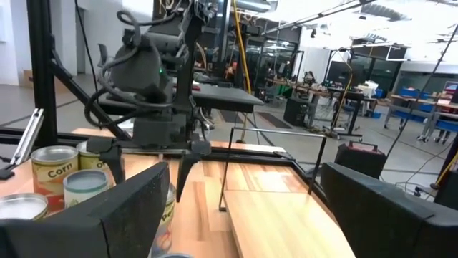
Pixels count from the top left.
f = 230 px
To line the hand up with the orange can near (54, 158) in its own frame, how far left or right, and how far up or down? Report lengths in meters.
Left by 0.309 meters; down by 0.131 meters.
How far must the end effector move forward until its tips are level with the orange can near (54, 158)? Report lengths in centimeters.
Roughly 25.8 centimeters.
